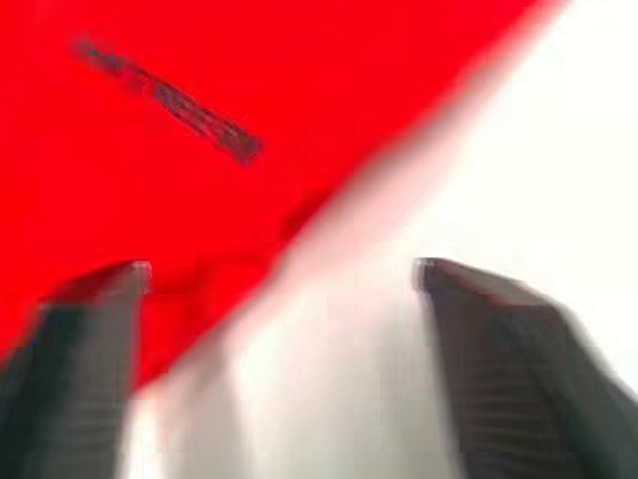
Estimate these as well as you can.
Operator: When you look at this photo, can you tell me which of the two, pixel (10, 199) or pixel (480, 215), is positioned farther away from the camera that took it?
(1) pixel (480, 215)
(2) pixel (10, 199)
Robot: 2
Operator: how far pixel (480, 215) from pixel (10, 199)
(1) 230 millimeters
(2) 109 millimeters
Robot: 2
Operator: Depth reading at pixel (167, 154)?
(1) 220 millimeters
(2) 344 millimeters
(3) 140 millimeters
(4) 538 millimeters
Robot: 3
